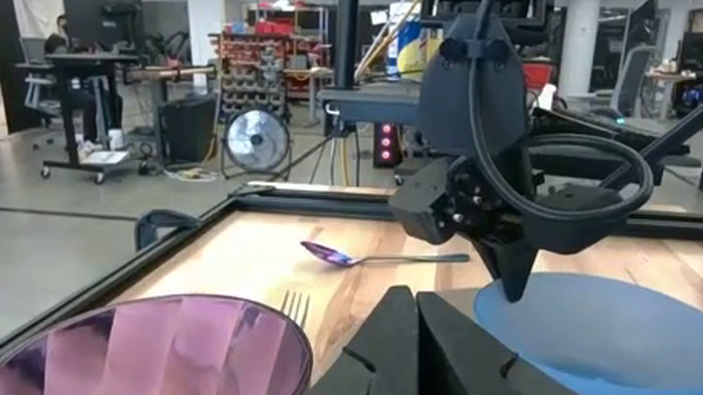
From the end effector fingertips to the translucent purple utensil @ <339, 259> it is 15.7 in.
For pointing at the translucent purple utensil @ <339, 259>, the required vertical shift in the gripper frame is down.
